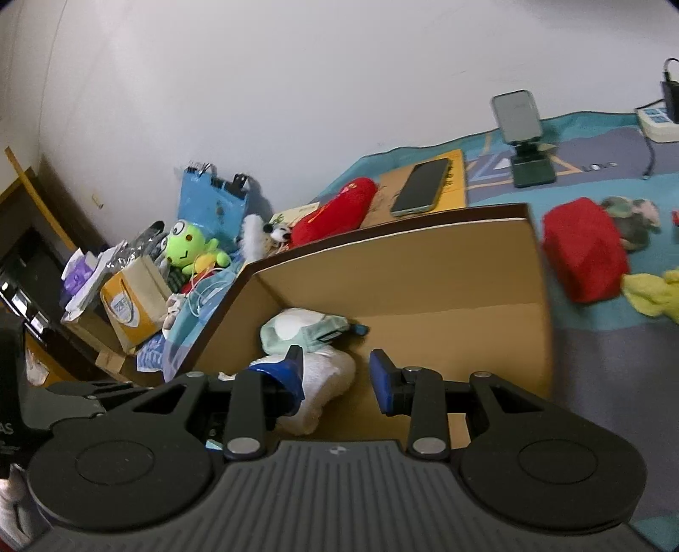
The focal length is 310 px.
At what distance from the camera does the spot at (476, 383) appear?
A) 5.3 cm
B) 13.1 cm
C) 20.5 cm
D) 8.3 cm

D) 8.3 cm

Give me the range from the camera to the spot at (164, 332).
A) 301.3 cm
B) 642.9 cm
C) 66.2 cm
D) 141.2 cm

C) 66.2 cm

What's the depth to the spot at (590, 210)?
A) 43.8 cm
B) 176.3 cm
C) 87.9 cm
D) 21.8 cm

D) 21.8 cm

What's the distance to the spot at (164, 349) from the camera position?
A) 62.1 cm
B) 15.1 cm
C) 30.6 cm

A) 62.1 cm

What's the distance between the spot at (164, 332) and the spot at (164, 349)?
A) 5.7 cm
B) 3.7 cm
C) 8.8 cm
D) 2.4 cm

A) 5.7 cm

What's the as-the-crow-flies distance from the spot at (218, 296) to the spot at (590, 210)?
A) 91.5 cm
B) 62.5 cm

B) 62.5 cm

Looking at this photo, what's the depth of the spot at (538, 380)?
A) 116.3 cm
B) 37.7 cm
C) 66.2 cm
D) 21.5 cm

D) 21.5 cm

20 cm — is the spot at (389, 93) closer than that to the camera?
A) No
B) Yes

A) No

